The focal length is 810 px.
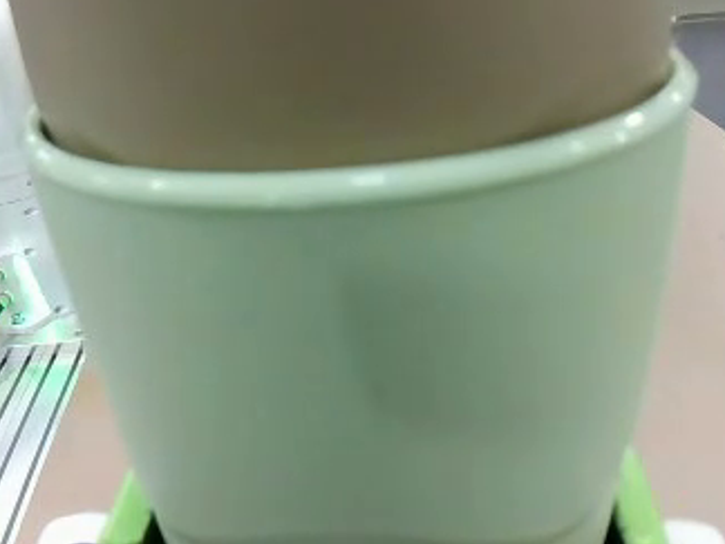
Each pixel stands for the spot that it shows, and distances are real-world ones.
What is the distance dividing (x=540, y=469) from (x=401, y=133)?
0.131 ft

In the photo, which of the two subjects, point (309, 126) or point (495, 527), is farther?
point (495, 527)

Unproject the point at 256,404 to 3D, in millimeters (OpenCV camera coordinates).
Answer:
(-10, 12, 73)

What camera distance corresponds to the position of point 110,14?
60 millimetres

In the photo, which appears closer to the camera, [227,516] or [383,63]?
[383,63]

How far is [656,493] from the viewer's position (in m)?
0.371

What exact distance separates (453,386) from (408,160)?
21 mm

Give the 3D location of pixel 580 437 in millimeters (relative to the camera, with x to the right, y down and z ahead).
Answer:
(23, 18, 83)

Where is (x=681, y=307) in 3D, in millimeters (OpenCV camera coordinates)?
(215, 27, 512)

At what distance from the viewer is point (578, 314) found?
0.072m

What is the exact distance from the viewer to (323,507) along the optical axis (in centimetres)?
8.0

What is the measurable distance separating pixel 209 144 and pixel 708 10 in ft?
6.250

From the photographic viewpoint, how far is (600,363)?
79mm

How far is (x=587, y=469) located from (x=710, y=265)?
0.517 metres

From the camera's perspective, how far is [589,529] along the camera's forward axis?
0.096 m

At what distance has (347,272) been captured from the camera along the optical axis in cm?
6.7

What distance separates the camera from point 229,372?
0.071 meters

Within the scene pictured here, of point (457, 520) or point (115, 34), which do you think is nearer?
point (115, 34)

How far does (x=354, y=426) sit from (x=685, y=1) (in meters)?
1.860

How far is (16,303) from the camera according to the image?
835mm
